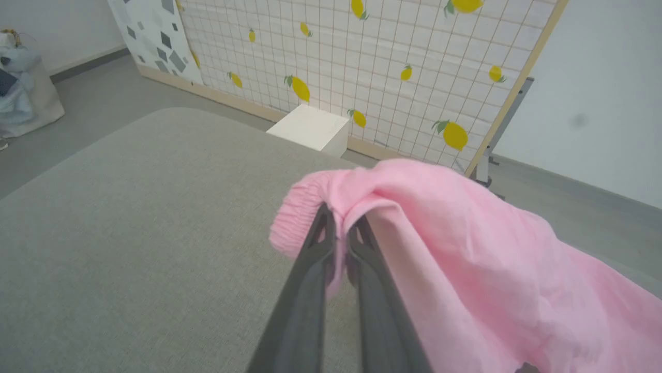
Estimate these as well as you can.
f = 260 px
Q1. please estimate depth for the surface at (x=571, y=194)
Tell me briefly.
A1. 93.6 cm.

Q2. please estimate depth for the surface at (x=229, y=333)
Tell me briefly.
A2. 26.8 cm.

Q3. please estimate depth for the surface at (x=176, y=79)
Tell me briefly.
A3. 134.6 cm.

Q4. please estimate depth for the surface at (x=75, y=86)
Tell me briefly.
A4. 143.0 cm.

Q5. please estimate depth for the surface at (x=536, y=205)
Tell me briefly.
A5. 90.7 cm.

